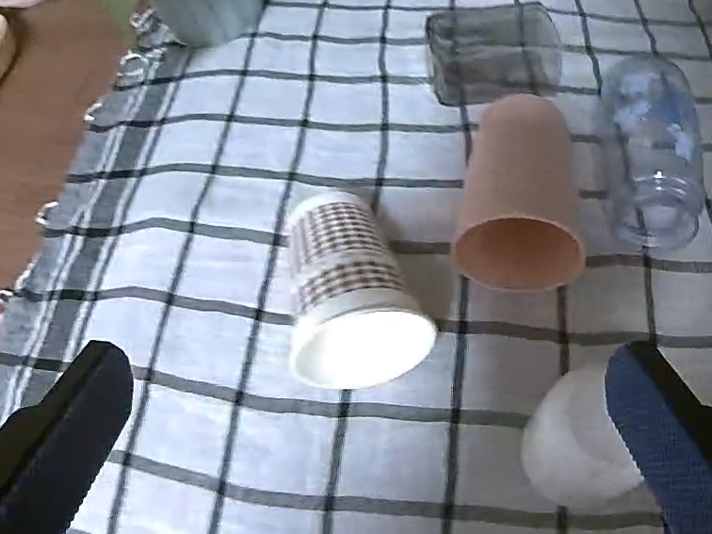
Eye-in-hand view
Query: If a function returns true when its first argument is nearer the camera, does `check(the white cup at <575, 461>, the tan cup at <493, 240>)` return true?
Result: Yes.
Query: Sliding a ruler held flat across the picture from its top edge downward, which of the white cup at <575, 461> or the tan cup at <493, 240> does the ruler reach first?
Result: The tan cup.
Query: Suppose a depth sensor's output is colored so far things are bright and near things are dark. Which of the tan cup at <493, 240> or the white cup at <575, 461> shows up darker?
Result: The white cup.
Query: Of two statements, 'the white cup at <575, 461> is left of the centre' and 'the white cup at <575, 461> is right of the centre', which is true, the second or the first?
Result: The second.
